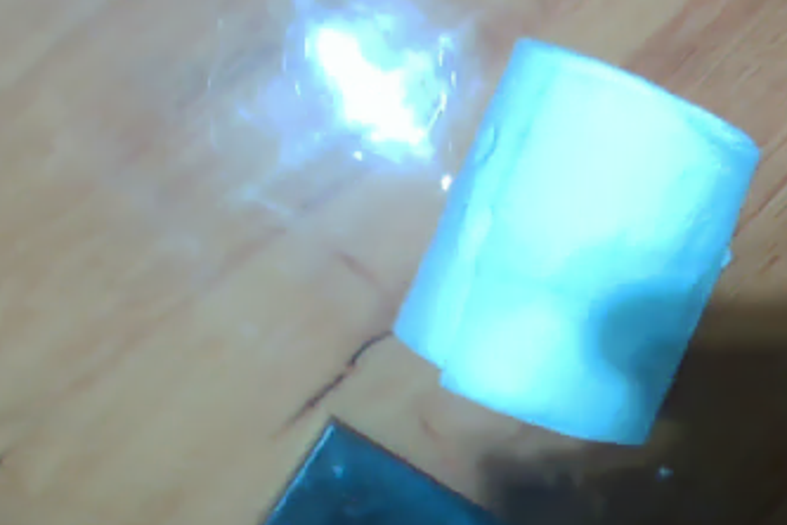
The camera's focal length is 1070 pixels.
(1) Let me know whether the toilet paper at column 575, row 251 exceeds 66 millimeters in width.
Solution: Yes
